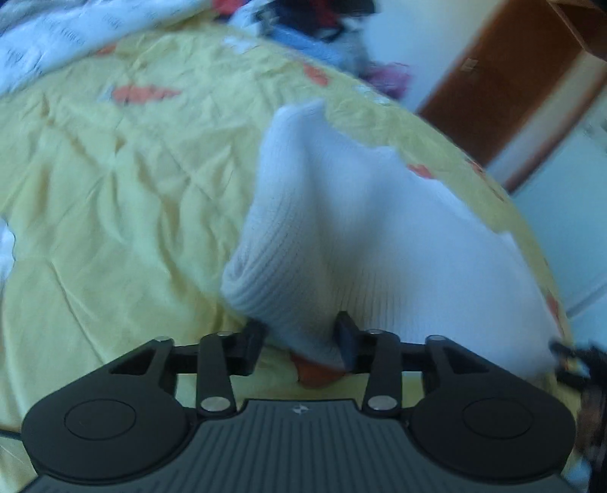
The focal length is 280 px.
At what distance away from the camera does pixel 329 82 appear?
0.473m

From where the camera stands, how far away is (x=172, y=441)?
0.147 ft

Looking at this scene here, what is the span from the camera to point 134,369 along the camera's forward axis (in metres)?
0.077

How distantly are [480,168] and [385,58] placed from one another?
1.643 m

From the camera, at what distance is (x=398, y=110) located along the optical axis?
597 mm

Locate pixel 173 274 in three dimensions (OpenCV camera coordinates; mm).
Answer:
(-73, 12, 153)

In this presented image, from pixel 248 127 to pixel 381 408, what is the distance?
26.8 centimetres

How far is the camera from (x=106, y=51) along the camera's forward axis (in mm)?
227

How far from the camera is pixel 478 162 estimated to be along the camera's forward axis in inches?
86.59

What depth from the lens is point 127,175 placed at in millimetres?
167

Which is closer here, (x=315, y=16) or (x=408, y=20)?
(x=315, y=16)

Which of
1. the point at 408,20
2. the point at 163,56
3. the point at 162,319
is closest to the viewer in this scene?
the point at 162,319

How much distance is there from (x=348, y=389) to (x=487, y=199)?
0.607 metres

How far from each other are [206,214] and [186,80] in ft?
0.706

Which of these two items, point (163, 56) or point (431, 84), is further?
point (431, 84)

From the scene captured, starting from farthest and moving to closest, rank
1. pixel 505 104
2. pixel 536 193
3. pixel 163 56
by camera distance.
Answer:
pixel 505 104 > pixel 536 193 > pixel 163 56

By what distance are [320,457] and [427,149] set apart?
0.598 m

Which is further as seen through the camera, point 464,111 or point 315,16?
point 464,111

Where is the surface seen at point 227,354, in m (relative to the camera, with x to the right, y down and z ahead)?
(-0.025, 0.035, 0.092)

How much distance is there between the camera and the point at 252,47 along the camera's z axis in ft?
1.319

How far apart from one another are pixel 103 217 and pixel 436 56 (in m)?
2.468

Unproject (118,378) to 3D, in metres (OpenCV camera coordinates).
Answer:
(-0.050, 0.034, 0.061)

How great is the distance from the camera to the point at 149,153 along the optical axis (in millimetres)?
188
